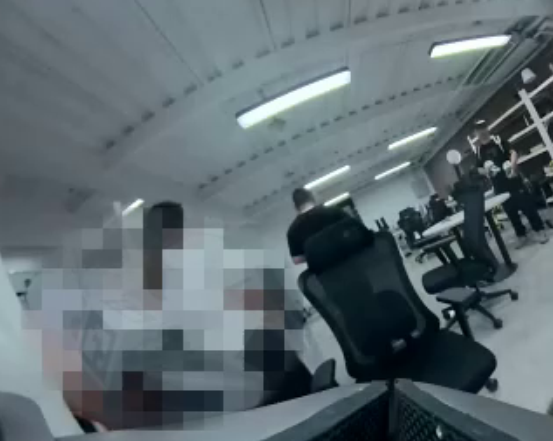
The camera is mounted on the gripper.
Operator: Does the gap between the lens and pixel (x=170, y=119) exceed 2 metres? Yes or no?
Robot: Yes
